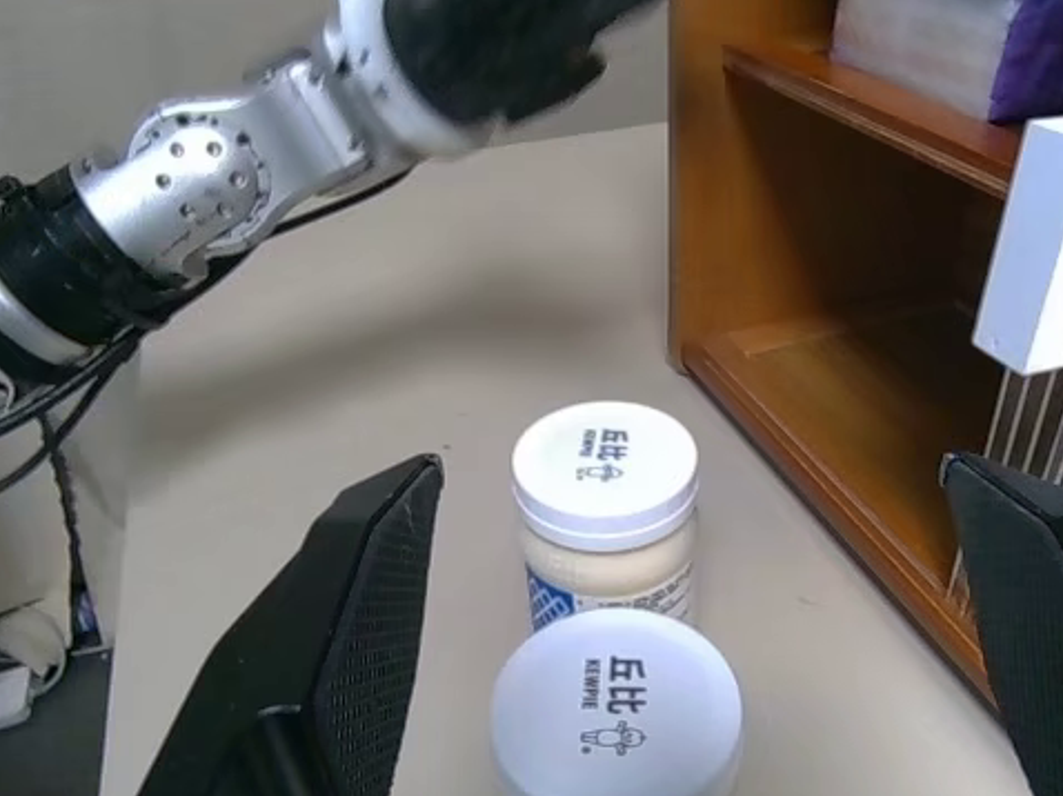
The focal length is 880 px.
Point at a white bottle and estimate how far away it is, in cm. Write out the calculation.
Pixel: (603, 470)
Endpoints: (523, 518), (694, 507)
Size in pixels = √((694 - 523)² + (518 - 507)²) = 171 px
Actual size ≈ 4.8 cm
Depth = focal length · actual size / size in pixels = 880 · 4.8 / 171 = 24.7 cm
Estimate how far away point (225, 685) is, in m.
0.070
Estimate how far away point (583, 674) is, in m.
0.189
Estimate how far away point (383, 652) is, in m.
0.086
